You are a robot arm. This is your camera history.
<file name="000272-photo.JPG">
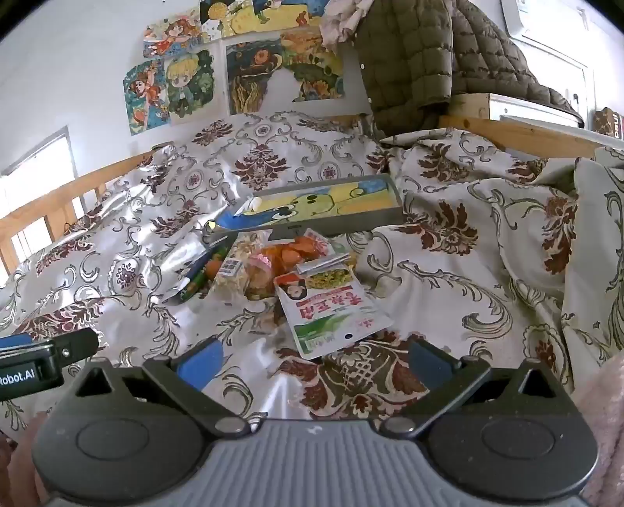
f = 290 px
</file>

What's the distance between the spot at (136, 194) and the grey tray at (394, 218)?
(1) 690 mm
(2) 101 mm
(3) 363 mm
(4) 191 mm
1

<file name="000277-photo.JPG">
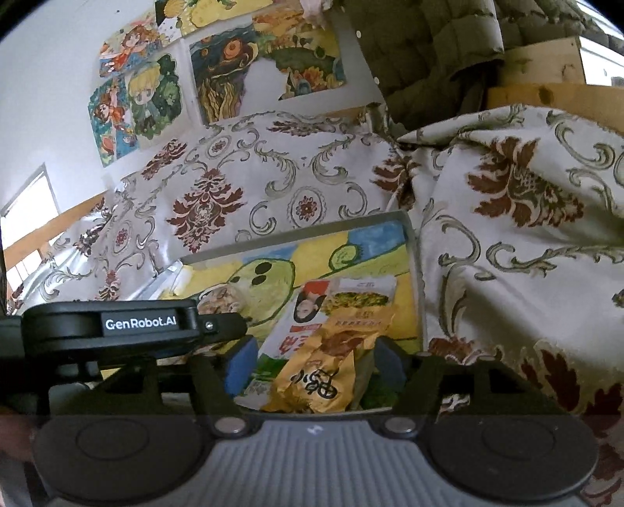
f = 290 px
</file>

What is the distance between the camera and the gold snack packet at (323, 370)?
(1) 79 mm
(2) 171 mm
2

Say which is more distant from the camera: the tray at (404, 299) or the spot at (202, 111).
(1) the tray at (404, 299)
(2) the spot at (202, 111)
2

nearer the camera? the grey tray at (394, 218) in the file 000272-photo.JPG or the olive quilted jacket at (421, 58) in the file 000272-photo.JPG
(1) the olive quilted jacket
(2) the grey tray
2

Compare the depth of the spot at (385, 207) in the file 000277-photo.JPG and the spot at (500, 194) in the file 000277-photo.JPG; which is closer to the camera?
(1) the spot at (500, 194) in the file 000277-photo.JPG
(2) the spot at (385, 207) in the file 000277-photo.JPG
1

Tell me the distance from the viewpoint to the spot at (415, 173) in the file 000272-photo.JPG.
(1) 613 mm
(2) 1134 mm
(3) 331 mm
1

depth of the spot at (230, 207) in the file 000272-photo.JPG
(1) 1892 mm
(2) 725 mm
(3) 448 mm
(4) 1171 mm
2

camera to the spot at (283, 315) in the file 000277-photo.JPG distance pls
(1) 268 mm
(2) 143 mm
1

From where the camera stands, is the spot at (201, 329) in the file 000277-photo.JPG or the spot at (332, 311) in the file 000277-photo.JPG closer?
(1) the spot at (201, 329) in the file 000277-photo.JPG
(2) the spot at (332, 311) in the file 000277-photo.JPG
1

